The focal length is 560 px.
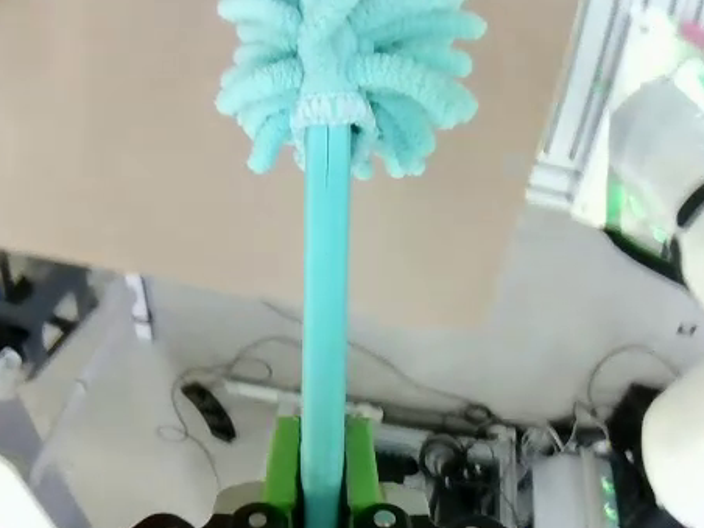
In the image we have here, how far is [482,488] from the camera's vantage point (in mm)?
1817

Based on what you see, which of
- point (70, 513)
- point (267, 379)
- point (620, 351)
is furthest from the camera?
point (70, 513)

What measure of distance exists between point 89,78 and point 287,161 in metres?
0.19

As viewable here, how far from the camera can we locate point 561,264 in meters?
1.54

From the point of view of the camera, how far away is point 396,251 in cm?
51.4

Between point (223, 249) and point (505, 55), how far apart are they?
1.026ft

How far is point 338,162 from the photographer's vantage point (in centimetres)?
11.4

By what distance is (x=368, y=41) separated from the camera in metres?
0.11

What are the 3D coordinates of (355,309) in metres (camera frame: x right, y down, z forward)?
(0.004, 0.045, 0.563)

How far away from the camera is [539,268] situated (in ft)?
5.11

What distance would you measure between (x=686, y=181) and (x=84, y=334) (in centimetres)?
215.7

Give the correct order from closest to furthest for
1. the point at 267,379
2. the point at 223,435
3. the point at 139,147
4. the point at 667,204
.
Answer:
the point at 667,204, the point at 139,147, the point at 267,379, the point at 223,435

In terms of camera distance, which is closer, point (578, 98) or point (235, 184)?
point (235, 184)

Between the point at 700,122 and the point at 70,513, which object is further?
the point at 70,513

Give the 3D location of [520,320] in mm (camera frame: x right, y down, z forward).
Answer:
(522, 169, 1688)

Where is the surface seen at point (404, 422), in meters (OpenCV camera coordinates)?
(0.202, 0.598, 2.077)

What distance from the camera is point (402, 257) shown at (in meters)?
0.52

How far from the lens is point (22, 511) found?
112.9 cm

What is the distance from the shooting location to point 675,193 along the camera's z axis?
1.365ft

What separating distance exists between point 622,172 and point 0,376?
5.187 feet

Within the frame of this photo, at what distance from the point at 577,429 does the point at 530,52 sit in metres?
1.88

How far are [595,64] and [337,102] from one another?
507mm

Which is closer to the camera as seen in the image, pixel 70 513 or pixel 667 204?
pixel 667 204
